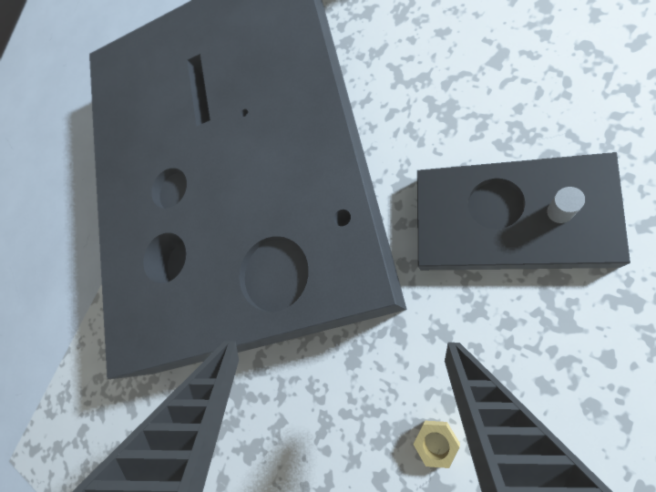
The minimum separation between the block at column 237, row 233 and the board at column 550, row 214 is 1.1 cm.
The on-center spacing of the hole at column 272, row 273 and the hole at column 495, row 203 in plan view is 10.0 cm.
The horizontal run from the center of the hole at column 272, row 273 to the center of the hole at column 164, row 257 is 6.1 cm.
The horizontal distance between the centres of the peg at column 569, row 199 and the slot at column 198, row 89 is 18.6 cm.
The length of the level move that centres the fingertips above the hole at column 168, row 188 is 13.0 cm.
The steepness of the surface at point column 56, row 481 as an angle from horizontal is 0°.
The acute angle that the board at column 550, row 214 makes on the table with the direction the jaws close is 2°.
